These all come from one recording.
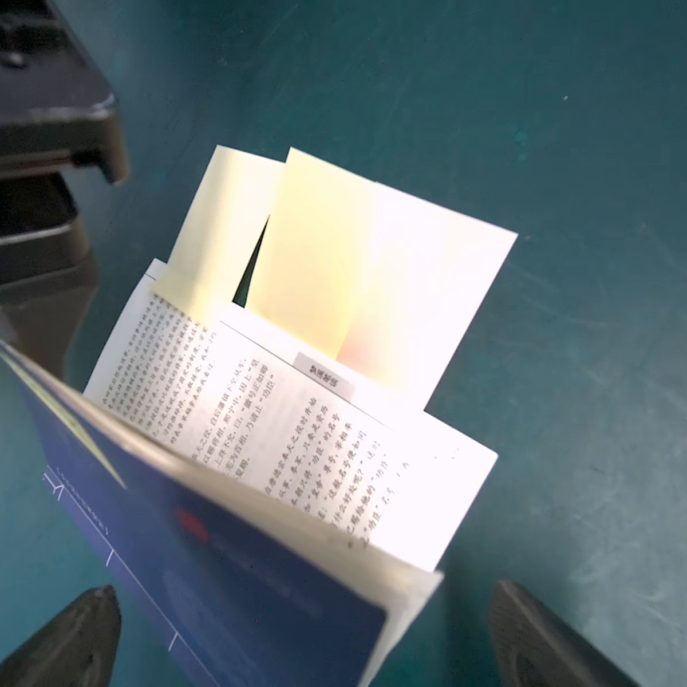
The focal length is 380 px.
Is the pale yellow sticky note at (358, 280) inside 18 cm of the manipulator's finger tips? yep
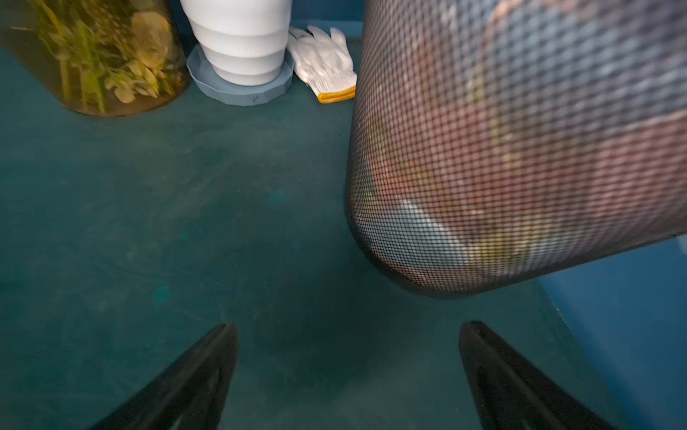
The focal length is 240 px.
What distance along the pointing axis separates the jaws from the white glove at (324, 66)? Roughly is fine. about 35 cm
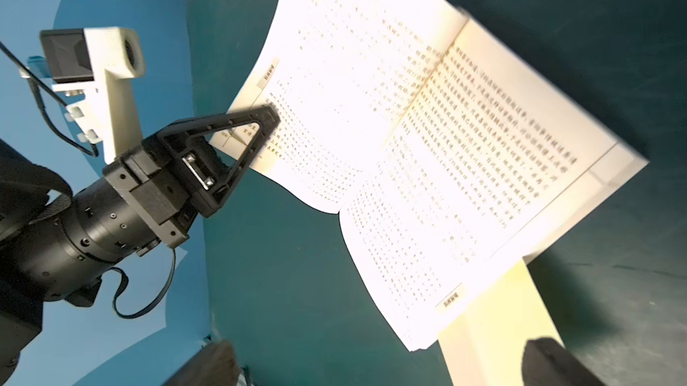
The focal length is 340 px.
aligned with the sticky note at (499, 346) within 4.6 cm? nope
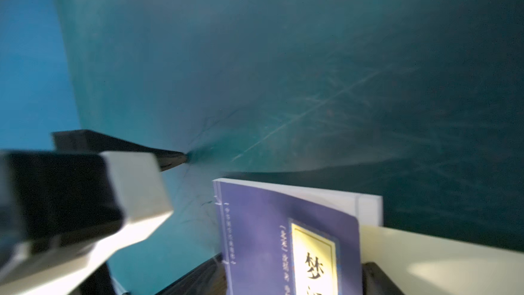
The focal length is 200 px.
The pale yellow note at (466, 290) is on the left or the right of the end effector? right
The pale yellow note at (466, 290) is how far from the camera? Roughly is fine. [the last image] about 8 cm
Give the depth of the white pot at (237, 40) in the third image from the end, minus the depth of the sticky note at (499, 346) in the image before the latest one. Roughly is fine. 7 cm
